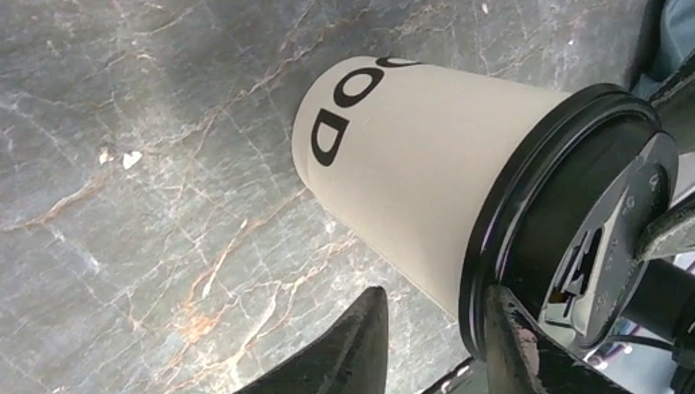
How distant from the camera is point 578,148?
142 millimetres

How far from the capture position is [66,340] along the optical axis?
20.2cm

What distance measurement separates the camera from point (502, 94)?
168 millimetres

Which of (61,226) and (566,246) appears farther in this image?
(61,226)

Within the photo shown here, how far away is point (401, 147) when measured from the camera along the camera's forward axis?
175mm

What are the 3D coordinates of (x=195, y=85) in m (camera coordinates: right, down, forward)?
(-0.047, -0.035, 0.195)

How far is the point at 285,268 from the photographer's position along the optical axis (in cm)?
24.7

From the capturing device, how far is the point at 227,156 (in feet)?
0.693

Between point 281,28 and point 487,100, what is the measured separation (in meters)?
0.078

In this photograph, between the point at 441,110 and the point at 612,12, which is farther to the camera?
the point at 612,12

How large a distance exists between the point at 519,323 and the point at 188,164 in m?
0.132

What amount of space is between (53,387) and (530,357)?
0.174 meters

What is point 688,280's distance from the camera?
0.442 meters

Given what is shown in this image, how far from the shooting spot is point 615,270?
0.164m

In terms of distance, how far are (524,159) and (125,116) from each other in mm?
119

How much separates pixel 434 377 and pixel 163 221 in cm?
21.9

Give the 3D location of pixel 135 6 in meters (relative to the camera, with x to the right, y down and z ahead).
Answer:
(-0.058, -0.053, 0.176)

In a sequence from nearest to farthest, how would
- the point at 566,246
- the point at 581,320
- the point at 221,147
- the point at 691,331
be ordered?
the point at 566,246 → the point at 581,320 → the point at 221,147 → the point at 691,331

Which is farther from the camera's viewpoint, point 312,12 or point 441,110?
point 312,12

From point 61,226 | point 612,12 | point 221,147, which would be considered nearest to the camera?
point 61,226

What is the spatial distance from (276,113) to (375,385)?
0.409ft

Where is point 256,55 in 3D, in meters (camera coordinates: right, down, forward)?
(-0.029, -0.047, 0.203)

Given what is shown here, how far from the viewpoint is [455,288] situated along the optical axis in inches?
6.07
